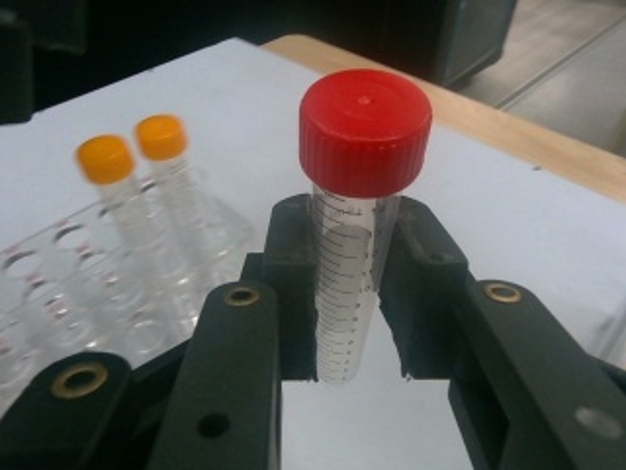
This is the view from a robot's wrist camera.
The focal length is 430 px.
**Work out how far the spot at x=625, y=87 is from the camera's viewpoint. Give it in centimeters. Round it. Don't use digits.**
one hundred eighty-eight centimetres

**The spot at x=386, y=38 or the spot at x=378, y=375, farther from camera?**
the spot at x=386, y=38

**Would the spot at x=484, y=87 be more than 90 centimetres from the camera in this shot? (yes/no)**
yes

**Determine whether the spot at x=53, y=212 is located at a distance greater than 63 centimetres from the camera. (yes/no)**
no

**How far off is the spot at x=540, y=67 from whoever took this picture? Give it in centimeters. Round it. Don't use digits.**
two hundred centimetres

